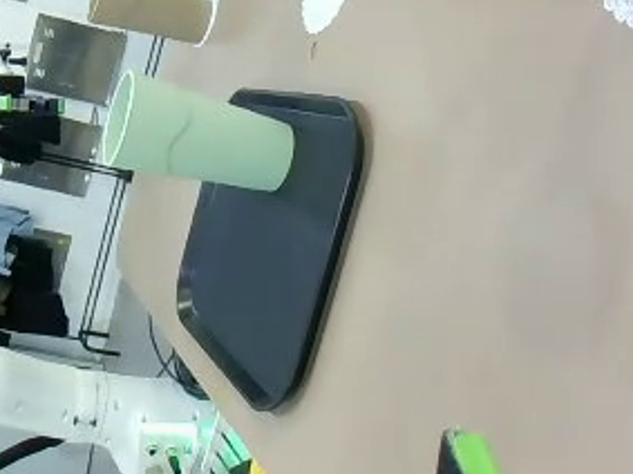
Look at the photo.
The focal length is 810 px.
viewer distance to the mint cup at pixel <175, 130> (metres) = 0.673
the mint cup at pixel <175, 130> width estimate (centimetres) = 6.9
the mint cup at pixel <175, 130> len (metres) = 0.166
